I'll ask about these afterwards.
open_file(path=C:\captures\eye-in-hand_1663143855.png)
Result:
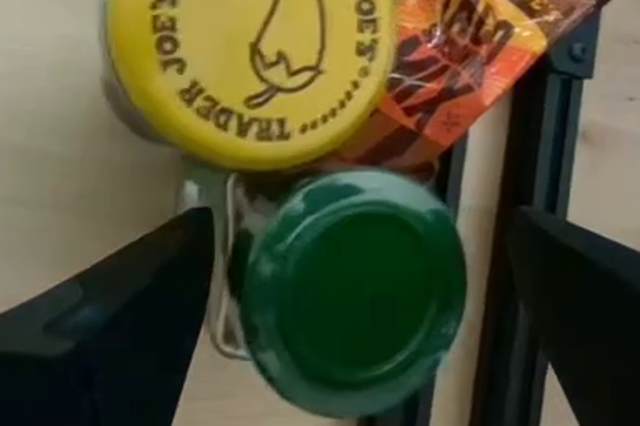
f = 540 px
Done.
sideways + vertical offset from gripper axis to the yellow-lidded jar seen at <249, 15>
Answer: left: 0.8 inches; up: 1.7 inches
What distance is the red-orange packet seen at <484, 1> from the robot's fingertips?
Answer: 4.4 inches
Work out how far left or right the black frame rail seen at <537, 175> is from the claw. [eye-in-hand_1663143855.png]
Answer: right: 3.2 inches
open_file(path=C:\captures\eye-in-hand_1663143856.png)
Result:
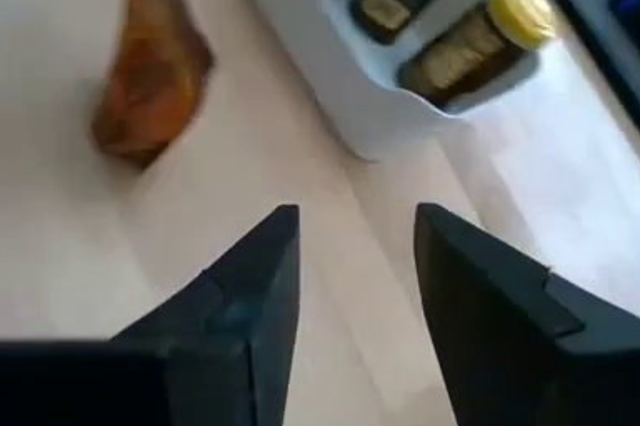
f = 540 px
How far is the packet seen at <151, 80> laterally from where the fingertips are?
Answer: left: 3.3 inches
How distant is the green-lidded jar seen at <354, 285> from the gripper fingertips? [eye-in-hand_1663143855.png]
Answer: 0.6 inches
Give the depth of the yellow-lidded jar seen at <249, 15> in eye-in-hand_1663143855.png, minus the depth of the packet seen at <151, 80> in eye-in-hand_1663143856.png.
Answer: -6.0 inches
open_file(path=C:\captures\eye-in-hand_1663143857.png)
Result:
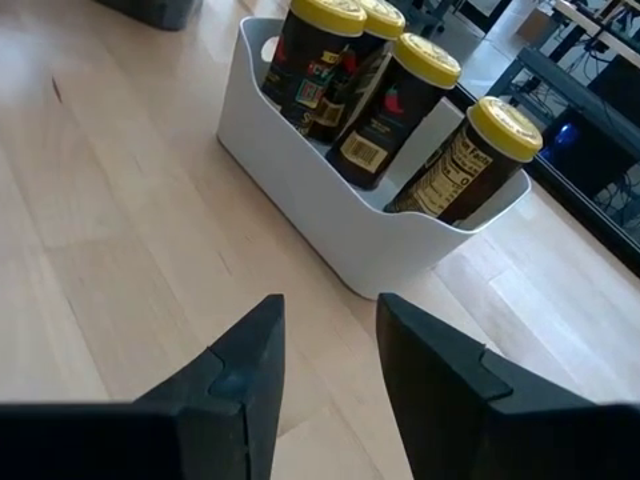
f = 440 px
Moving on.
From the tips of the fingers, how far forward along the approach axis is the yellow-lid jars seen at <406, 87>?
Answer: 8.0 inches
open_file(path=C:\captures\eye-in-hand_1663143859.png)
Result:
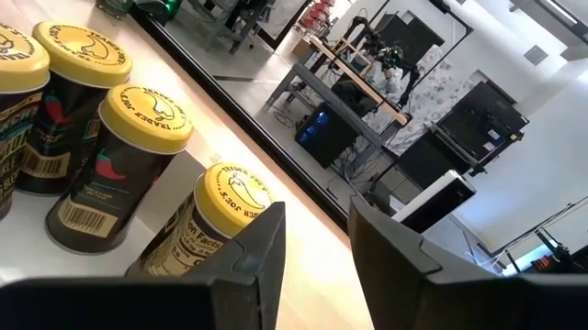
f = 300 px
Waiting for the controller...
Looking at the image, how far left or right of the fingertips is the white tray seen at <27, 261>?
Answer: left: 6.6 inches
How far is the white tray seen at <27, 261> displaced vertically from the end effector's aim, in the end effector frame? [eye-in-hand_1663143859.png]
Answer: down: 2.3 inches
